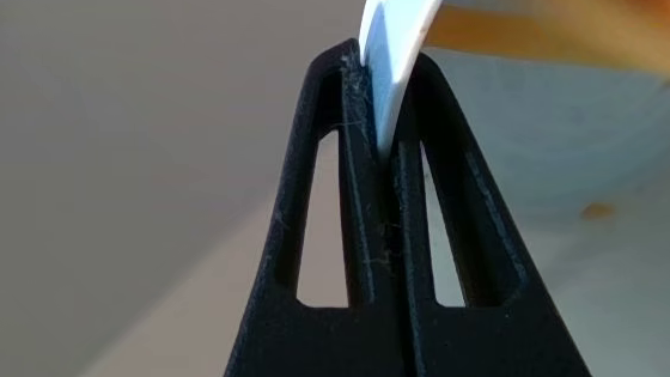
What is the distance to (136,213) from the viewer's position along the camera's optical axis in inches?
12.26

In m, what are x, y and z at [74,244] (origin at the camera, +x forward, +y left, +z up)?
(0.309, 0.103, -0.022)

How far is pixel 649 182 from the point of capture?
0.170 meters

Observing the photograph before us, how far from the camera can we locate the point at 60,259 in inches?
12.14

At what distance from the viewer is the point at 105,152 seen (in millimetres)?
314

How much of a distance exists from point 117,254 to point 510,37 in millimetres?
205

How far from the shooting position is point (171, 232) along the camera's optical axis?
0.311 m

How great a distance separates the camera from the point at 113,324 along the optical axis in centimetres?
30.5

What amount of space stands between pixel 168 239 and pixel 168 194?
0.059 feet

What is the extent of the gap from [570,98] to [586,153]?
0.041 ft

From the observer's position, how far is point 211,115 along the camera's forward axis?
318 mm

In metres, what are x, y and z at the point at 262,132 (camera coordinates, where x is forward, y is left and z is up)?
(0.318, 0.030, 0.023)

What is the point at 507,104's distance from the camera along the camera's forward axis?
0.165 m

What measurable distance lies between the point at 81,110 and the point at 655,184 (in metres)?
0.227

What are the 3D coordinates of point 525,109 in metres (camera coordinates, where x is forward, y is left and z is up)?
(0.165, -0.040, 0.017)

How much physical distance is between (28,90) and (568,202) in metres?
0.232

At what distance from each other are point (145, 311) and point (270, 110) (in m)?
0.093

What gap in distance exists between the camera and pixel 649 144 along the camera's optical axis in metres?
0.169
